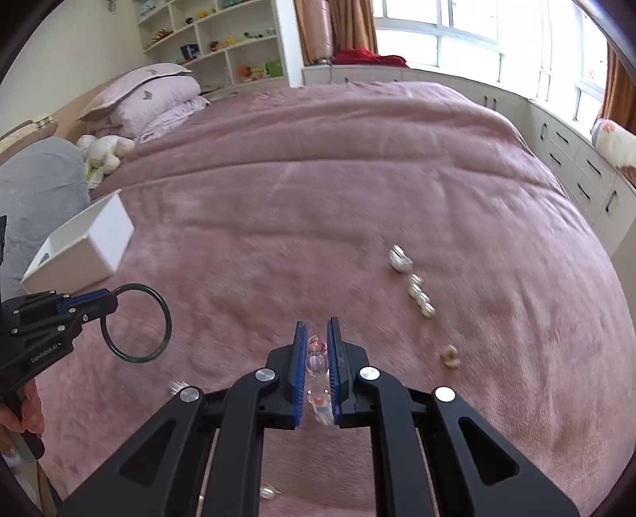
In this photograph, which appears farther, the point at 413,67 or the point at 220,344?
the point at 413,67

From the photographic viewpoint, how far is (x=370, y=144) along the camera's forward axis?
0.432 metres

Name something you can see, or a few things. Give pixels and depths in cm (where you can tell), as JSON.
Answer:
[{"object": "sparkly stud", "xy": [176, 385]}, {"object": "colourful bead bracelet", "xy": [316, 360]}, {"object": "small gold earring", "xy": [449, 354], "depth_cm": 17.9}]

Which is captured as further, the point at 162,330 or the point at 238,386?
the point at 162,330

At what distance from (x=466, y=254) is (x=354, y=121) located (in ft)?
1.341

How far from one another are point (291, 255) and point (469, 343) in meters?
0.212

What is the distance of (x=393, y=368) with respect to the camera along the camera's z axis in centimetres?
18.5

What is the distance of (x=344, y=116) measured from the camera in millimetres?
514

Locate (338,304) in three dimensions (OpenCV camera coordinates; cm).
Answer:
(2.0, 3.9, 23.2)

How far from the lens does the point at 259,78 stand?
1209mm

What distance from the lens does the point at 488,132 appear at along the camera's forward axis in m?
0.440

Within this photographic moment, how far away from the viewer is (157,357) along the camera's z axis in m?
0.210

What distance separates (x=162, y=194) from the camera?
465 millimetres

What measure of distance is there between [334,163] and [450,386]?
387mm

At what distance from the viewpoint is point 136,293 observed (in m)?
0.272

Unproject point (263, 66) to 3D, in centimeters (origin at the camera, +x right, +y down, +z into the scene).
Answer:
(-34.5, -126.3, 114.8)

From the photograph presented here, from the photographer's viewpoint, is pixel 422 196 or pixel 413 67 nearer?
pixel 422 196

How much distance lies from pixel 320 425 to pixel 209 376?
112mm
